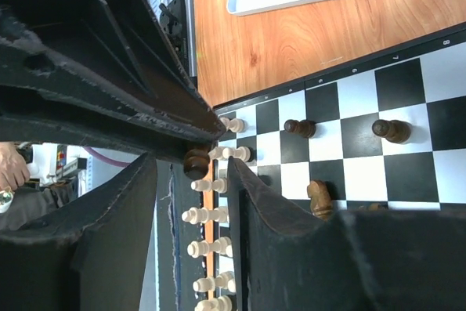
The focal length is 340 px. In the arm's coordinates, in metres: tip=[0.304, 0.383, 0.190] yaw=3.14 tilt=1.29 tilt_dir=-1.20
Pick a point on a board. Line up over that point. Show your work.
Board: pixel (443, 83)
Going straight down, the gripper lands at: (190, 161)
Error right in the picture ≈ 0.055 m
Error up in the picture ≈ 0.054 m
Picture right, in the arm's axes = (cos(yaw), sin(yaw)) = (cos(3.14), sin(3.14)) = (-1.000, 0.002)
Picture up, in the arm's axes = (-sin(yaw), cos(yaw)) = (-0.002, -1.000)
Move = error right × picture right + error up × picture up = 0.055 × (-1.000, 0.002) + 0.054 × (-0.002, -1.000) = (-0.055, -0.054) m
New position = tip + move = (0.304, 0.383) + (-0.055, -0.054) = (0.249, 0.329) m
Distance to move = √((-0.055)² + (-0.054)²) = 0.077 m
Already lined up (within 0.02 m)? 0.077 ≥ 0.02, so no
